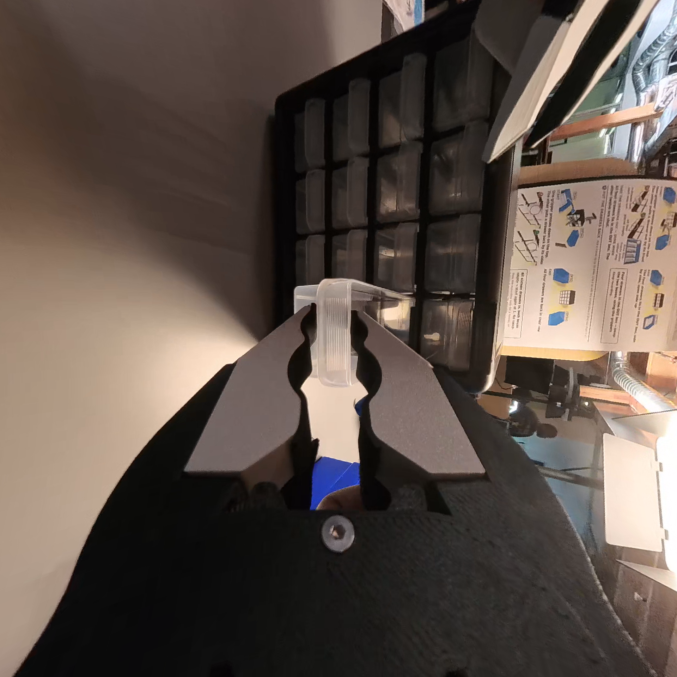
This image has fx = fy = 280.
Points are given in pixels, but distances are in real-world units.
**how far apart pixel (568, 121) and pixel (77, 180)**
716.5 centimeters

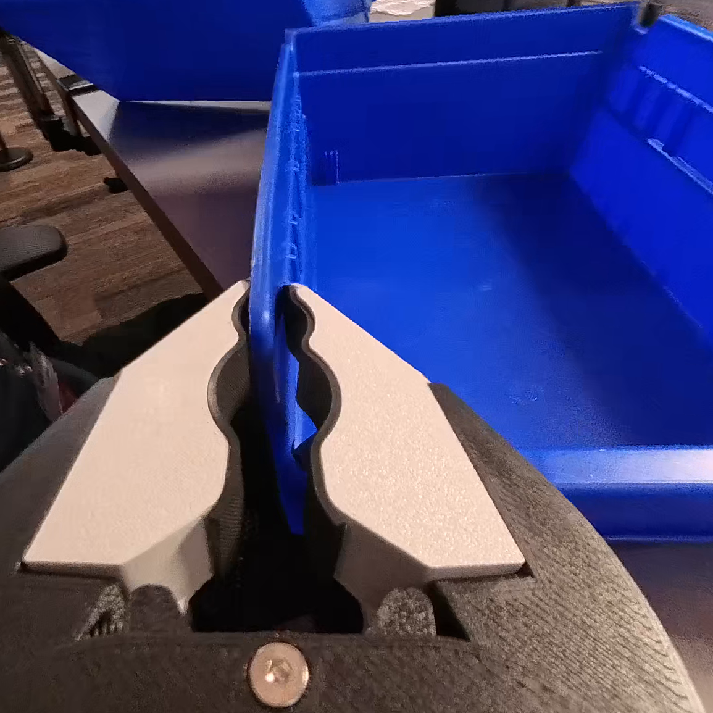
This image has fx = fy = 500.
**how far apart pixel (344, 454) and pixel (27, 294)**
192.2 centimeters

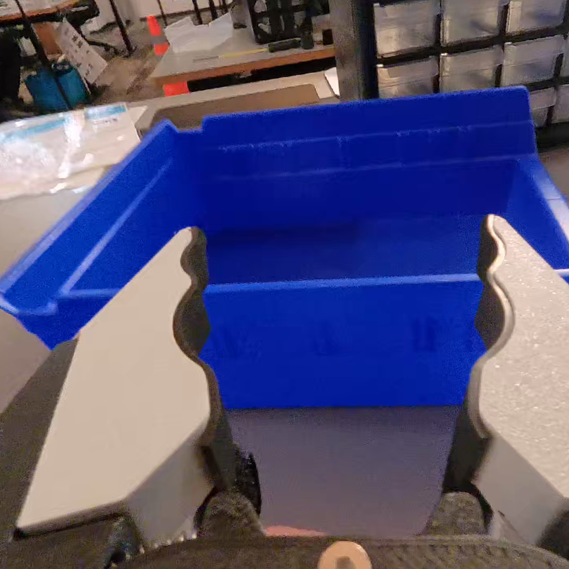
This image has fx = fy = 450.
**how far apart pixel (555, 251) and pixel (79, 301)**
25.9 centimeters

